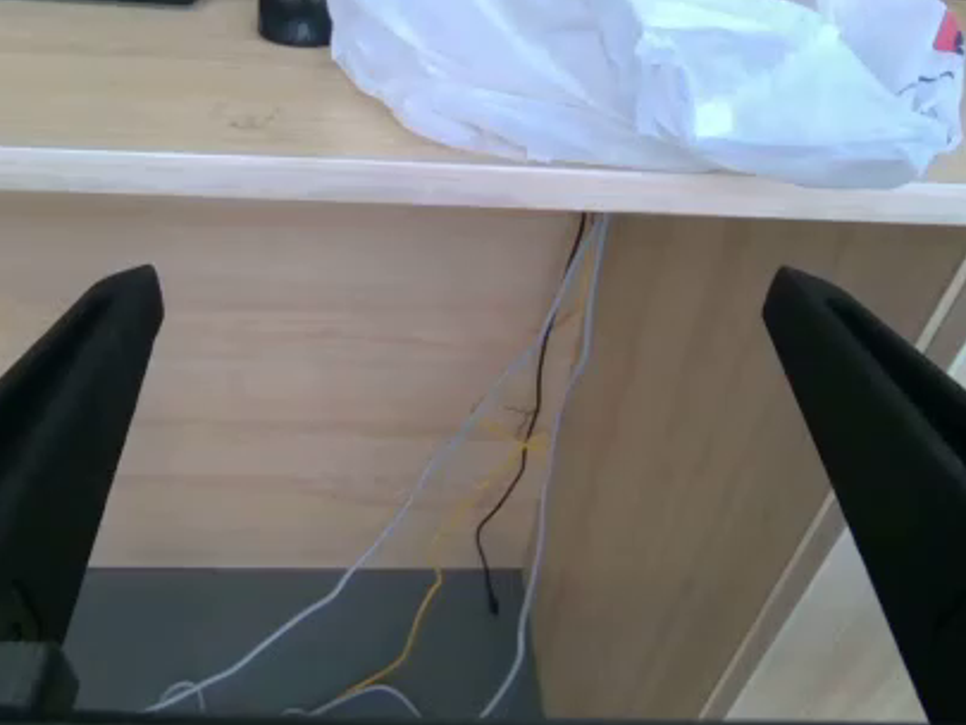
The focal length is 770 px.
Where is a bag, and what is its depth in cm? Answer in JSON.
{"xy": [628, 22], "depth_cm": 22.3}
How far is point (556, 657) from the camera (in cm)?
101.5
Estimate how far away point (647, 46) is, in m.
0.22
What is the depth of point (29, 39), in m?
0.41
